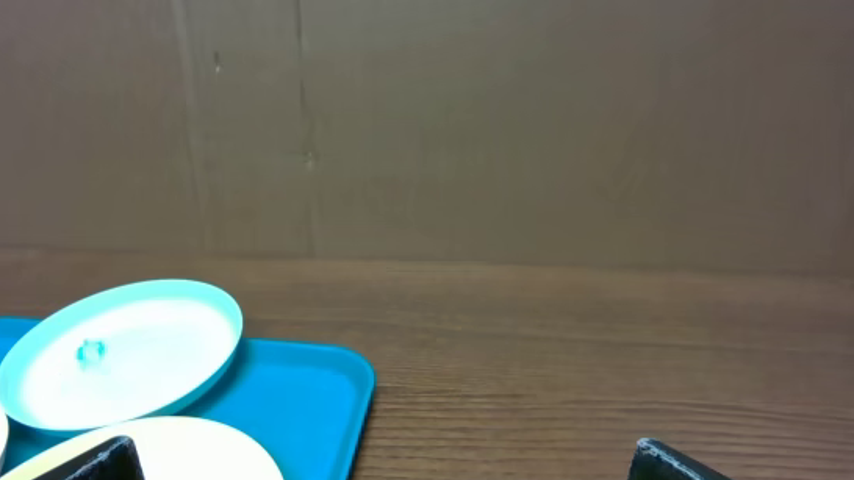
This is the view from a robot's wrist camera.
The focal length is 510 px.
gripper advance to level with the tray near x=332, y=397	244 millimeters
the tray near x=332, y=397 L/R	left
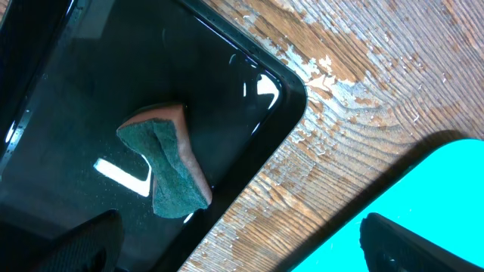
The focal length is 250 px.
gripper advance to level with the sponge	92 millimeters
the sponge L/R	left
